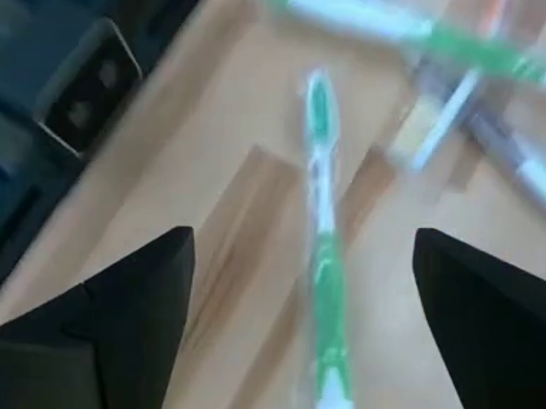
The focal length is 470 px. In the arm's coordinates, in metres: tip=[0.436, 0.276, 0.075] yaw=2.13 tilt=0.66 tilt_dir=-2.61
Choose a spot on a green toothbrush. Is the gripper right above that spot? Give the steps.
Green toothbrush: pixel (321, 251)
Where the gripper would land: (283, 272)
Gap right in the image ≈ 0.015 m
Gap up in the image ≈ 0.007 m
Image right, in the arm's axes = (cos(yaw), sin(yaw)) = (cos(2.13), sin(2.13)) = (-0.531, 0.848)
Image up, in the arm's axes = (-sin(yaw), cos(yaw)) = (-0.848, -0.531)
Move = gap right * image right + gap up * image up = 0.015 * (-0.531, 0.848) + 0.007 * (-0.848, -0.531) = (-0.014, 0.009) m
Goal = tip + move = (0.436, 0.276) + (-0.014, 0.009) = (0.422, 0.285) m
Length of the move = sqrt((-0.014)^2 + 0.009^2) = 0.017 m
Lined up (within 0.02 m)? 0.017 < 0.02, so yes
